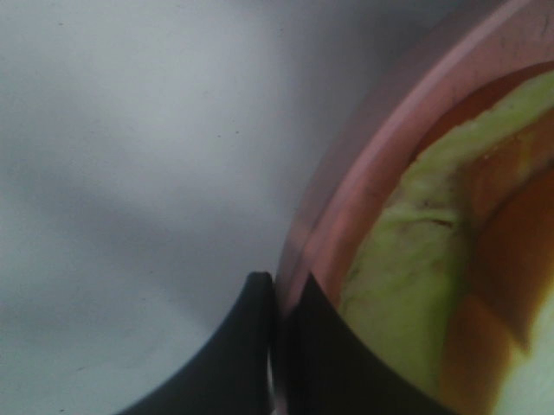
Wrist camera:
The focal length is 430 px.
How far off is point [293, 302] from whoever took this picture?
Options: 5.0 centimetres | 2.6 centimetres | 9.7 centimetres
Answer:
9.7 centimetres
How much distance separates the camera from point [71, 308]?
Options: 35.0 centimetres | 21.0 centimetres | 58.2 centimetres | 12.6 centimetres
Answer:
21.0 centimetres
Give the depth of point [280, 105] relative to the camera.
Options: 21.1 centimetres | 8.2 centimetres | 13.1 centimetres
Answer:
21.1 centimetres
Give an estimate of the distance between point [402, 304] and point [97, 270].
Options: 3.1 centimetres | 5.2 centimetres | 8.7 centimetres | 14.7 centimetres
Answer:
14.7 centimetres
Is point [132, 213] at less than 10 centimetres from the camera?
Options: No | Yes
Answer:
No
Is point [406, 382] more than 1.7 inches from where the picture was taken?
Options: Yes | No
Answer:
Yes
